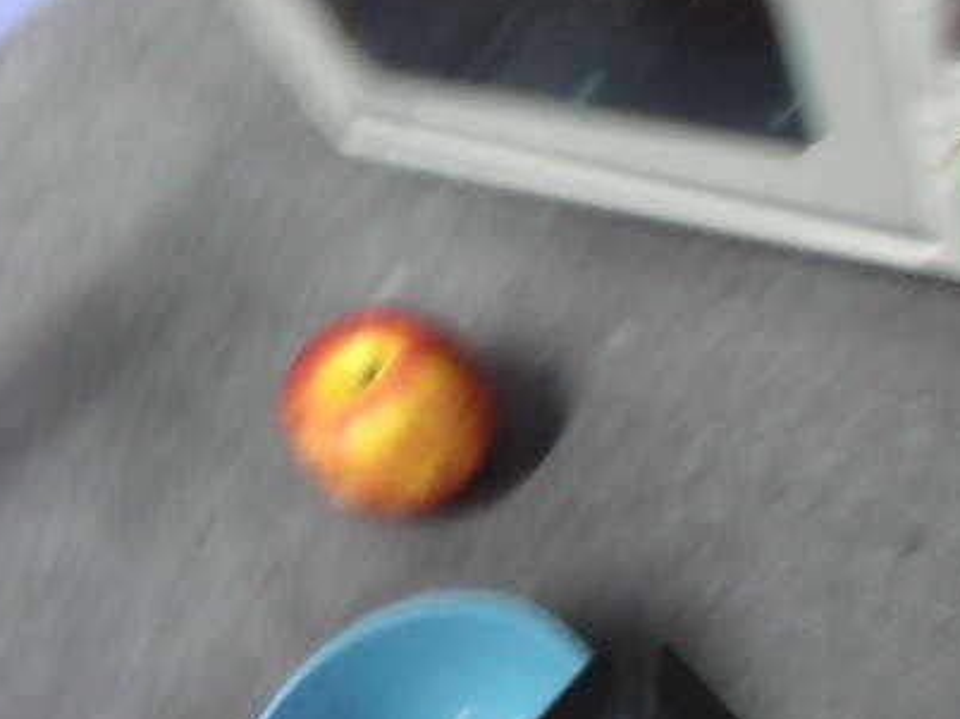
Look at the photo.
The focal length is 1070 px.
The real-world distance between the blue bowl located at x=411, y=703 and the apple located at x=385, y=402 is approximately 10.0 centimeters.
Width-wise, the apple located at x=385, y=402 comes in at 7.6 centimeters.
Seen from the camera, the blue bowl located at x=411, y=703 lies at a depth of 33.8 centimeters.
